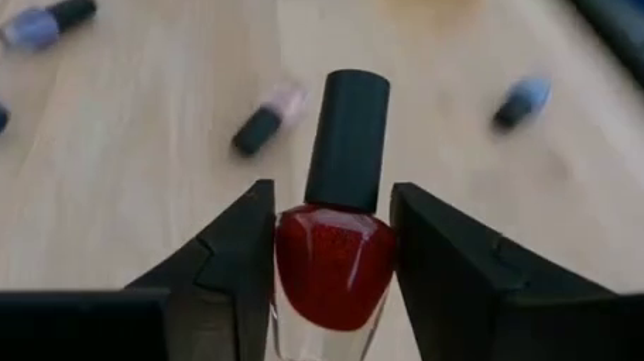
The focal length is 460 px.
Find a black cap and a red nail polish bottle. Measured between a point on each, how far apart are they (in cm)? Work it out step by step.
Black cap: at (346, 158), depth ≈ 9.6 cm
Red nail polish bottle: at (334, 240), depth ≈ 8.8 cm
Gap across the image ≈ 1.6 cm
Depth gap = 9.6 − 8.8 = 0.8 cm
Distance = √(gap across the image² + depth gap²) = √(1.6² + 0.8²) = 1.8 cm
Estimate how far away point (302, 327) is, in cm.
9.0
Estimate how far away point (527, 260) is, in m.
0.066
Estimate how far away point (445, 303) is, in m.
0.072
